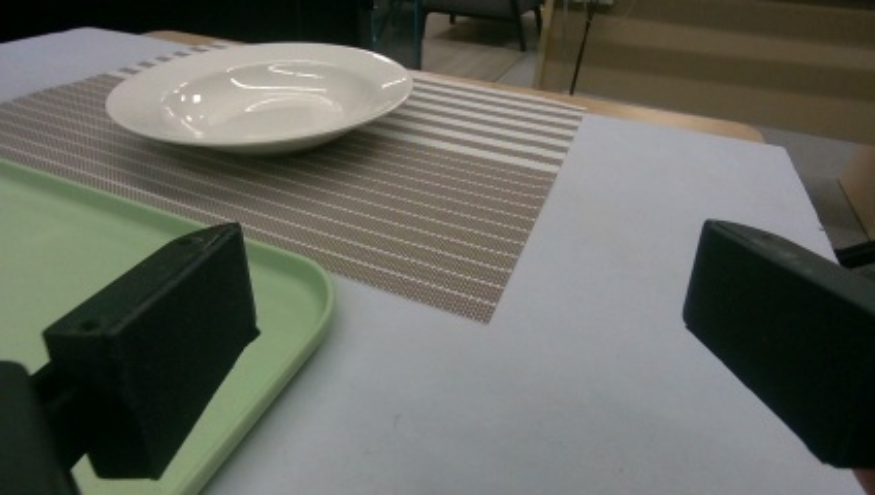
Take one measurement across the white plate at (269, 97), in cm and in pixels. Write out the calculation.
Real size ~ 19.9 cm
Edge pixels: (108, 99), (403, 99)
Size in pixels = 403 - 108 = 295 px
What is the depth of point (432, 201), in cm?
27.9
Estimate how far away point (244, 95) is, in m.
0.38
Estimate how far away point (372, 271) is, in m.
0.23
